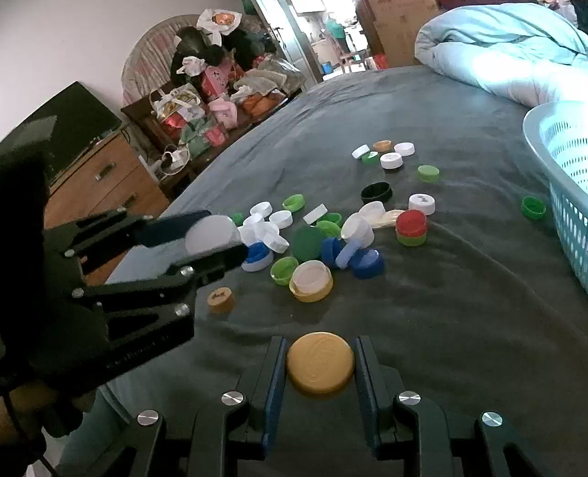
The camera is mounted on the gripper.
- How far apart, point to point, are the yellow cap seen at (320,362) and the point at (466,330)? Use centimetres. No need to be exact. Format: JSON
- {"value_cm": 14}
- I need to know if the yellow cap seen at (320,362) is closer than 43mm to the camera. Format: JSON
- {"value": false}
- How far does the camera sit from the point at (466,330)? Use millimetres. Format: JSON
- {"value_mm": 172}
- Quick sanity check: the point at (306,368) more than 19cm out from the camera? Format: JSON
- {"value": false}
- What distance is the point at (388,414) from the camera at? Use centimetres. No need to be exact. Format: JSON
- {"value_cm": 7}
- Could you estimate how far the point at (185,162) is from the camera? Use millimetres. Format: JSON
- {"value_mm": 1365}
